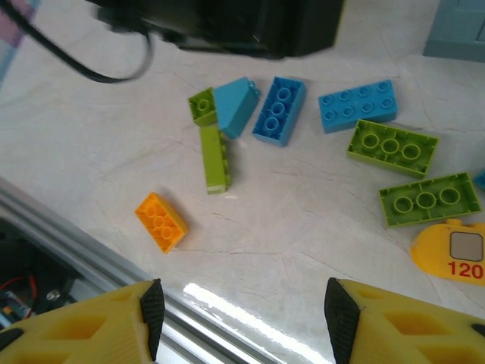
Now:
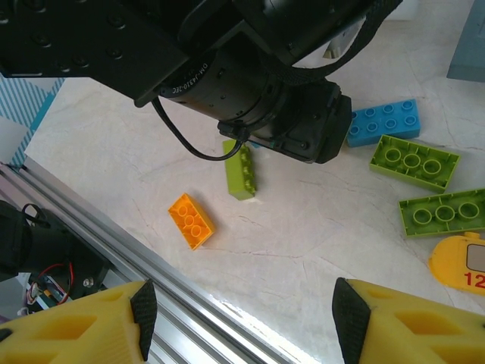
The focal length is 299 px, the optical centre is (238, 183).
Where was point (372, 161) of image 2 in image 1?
[349, 148]
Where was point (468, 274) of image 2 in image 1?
[452, 263]
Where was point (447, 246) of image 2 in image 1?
[430, 235]
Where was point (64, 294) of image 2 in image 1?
[27, 309]
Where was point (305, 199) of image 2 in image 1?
[281, 191]
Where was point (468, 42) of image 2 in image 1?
[445, 16]
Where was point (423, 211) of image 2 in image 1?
[404, 199]
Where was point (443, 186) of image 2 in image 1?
[423, 172]
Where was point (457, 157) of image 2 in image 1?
[436, 140]
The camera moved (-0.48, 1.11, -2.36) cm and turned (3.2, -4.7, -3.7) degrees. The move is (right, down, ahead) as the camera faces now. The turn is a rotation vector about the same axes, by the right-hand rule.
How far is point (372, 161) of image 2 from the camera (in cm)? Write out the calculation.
In image 1: (349, 148)
Lens distortion: small
Corrected for the turn = (349, 148) rotated by (-3.2, 4.7, 3.7) degrees = (379, 172)
Disparity in y = 172 - 161 = 11 px
Pixels from centre = 172 - 183 = -11 px
Depth = (focal length · move down - pixels from centre · move ahead) / disparity = (299 · 1.11 - (-11) · (-2.36)) / 11 = (331.89 - 25.96) / 11 = 305.93 / 11 = 27.8 cm
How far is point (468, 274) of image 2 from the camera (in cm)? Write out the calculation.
In image 1: (452, 263)
Lens distortion: small
Corrected for the turn = (452, 263) rotated by (-3.2, 4.7, 3.7) degrees = (489, 303)
Disparity in y = 303 - 274 = 29 px
Pixels from centre = 303 - 183 = 120 px
Depth = (focal length · move down - pixels from centre · move ahead) / disparity = (299 · 1.11 - 120 · (-2.36)) / 29 = (331.89 - (-283.2)) / 29 = 615.09 / 29 = 21.2 cm
